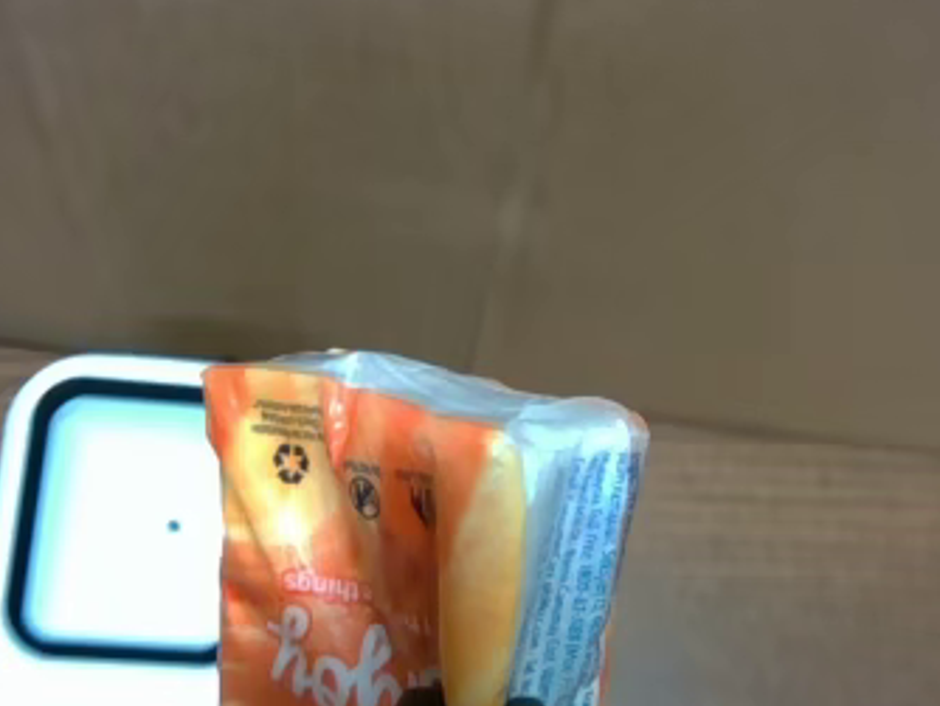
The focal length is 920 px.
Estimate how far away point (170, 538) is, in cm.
27.7
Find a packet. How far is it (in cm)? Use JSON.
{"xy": [426, 485], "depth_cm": 9.4}
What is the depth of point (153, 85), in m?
0.267
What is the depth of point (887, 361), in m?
0.365
